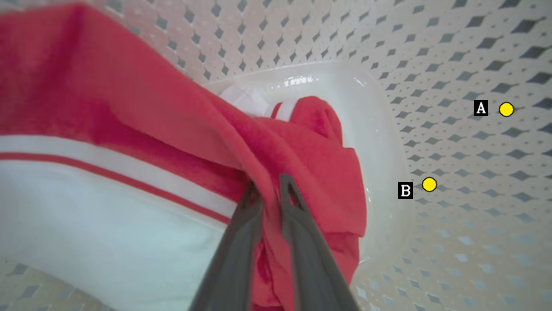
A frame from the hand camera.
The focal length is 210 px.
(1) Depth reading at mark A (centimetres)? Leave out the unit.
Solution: 10.8
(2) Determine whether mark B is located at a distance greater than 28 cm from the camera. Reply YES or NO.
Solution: NO
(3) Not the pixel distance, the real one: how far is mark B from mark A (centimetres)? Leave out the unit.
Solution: 7.4
